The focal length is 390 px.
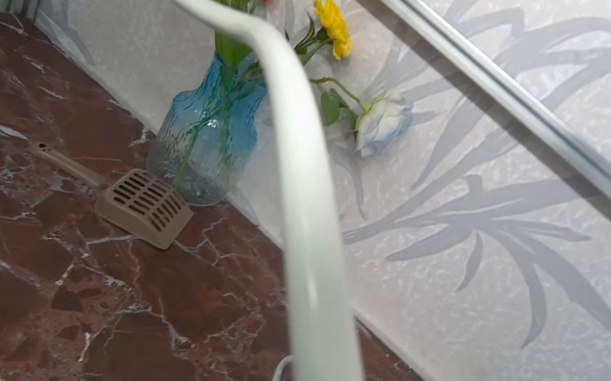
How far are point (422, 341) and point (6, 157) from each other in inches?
23.82

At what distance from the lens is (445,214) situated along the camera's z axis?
55.6cm

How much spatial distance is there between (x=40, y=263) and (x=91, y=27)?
43.5 centimetres

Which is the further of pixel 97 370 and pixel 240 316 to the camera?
pixel 240 316

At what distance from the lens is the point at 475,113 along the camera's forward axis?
1.639 ft

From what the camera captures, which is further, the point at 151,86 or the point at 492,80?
the point at 151,86

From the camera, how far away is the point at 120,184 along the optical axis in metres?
0.535

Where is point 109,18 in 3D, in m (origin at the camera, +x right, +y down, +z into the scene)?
(-0.314, -0.266, 0.699)

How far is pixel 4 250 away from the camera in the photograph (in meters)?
0.436

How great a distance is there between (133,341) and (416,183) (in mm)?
388

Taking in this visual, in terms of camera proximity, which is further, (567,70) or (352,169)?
(352,169)

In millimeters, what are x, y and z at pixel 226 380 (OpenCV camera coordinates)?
(-79, 190, 448)

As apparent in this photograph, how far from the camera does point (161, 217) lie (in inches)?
21.23

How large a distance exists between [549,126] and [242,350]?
0.444 metres

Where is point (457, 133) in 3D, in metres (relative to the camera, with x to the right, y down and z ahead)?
(0.214, -0.074, 0.517)

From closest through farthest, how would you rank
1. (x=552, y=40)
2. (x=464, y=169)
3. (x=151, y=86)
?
(x=552, y=40), (x=464, y=169), (x=151, y=86)

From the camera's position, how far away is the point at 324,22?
48.2cm

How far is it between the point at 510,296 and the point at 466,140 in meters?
0.232

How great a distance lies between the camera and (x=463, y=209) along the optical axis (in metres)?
0.543

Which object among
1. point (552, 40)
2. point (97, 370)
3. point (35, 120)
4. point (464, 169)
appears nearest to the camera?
point (97, 370)

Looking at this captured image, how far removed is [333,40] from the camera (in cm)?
50.4

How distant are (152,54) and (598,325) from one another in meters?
0.789

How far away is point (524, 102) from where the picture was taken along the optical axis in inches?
17.10
